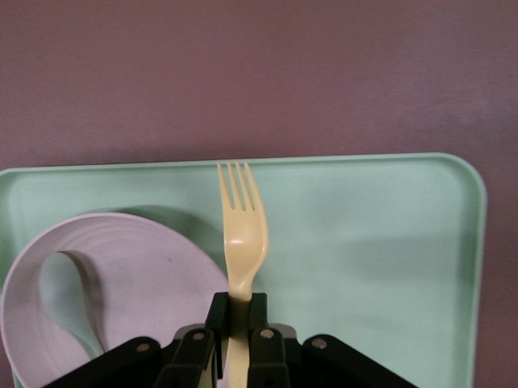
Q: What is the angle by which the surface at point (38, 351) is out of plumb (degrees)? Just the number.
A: 49
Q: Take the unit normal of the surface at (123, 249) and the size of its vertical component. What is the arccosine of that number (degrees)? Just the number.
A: 6
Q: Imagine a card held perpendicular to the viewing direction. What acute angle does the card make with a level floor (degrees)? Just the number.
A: 11
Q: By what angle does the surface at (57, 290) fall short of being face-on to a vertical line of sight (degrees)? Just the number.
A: 8
